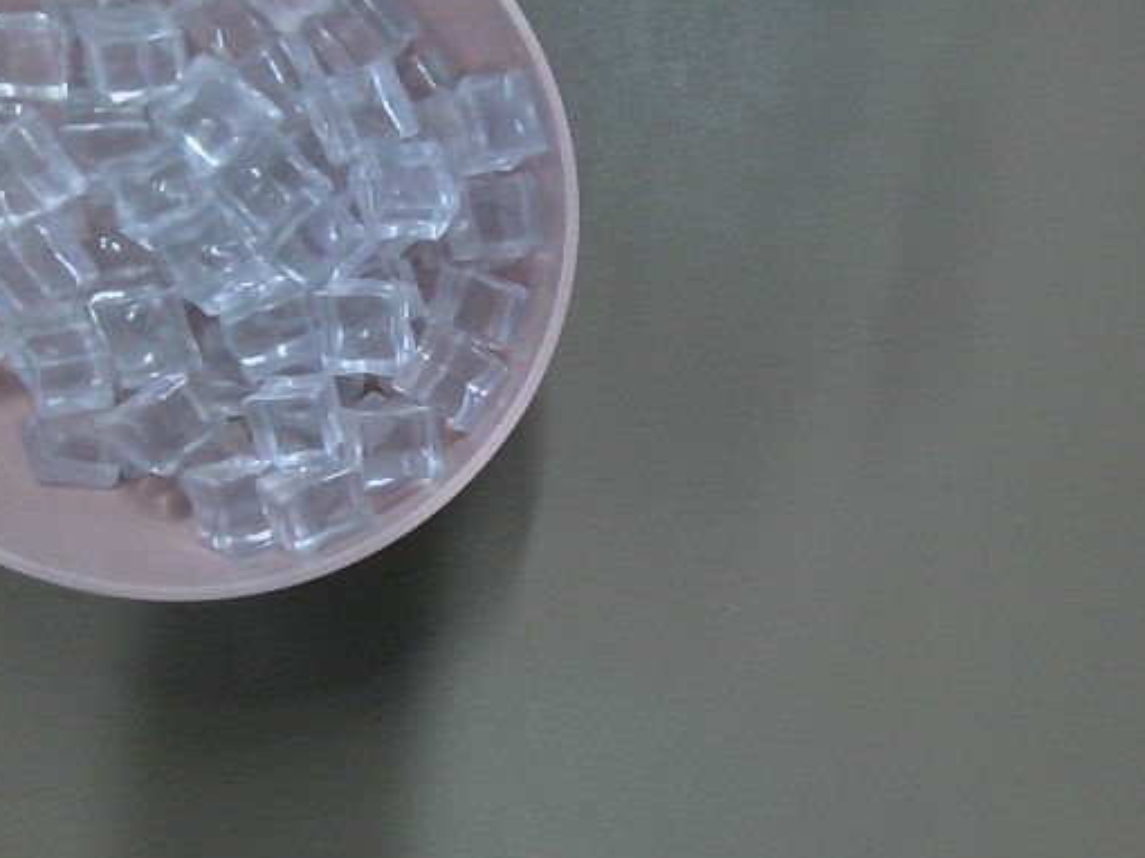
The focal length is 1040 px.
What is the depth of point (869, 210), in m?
0.382
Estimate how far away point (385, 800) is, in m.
0.365
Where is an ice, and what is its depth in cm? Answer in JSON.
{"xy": [313, 501], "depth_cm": 29.1}
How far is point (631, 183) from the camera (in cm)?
37.1
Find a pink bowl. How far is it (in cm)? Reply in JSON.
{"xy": [124, 542], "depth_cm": 29.1}
